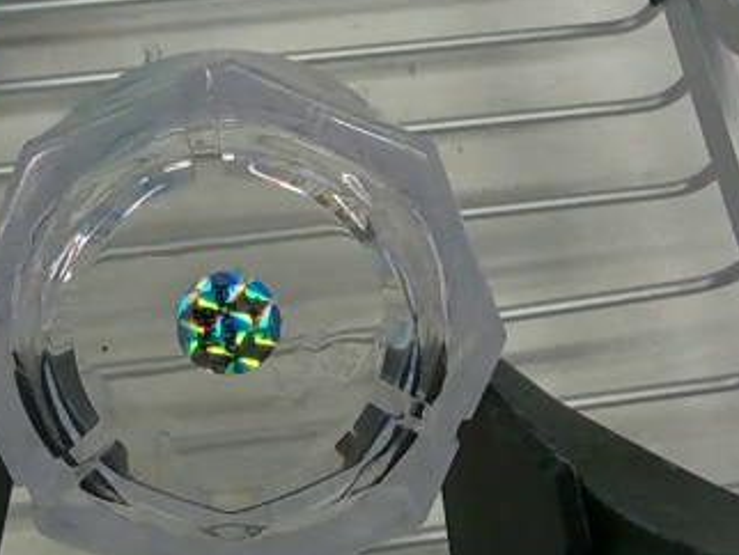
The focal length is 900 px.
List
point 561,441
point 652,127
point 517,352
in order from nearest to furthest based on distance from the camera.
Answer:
point 561,441, point 517,352, point 652,127

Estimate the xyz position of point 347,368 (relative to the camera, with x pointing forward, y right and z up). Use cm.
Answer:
(11.1, -0.3, -1.1)

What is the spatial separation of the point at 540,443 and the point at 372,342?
0.076 feet

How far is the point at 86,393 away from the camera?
0.106 m

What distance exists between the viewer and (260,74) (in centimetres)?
10.2

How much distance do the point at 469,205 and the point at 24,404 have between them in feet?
0.595

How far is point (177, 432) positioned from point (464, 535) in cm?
4.2

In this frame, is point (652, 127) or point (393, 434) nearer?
point (393, 434)

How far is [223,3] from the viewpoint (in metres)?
0.277

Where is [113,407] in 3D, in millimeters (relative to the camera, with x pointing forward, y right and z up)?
(107, -31, -16)

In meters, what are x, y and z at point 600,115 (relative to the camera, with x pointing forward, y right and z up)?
(0.282, 0.070, 0.050)

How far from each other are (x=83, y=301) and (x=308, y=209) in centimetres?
2.9

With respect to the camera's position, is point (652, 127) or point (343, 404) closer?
point (343, 404)

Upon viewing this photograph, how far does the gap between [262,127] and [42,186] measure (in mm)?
26

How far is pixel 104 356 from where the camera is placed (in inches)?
4.17

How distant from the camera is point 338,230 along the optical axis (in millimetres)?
107

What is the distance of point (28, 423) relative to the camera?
104mm

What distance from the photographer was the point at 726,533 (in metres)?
0.073

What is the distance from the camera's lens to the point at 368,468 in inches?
4.33

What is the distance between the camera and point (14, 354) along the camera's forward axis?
10.1cm

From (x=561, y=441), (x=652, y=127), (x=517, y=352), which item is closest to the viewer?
(x=561, y=441)

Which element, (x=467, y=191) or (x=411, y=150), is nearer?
(x=411, y=150)

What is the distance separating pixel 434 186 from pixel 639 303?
0.174 m
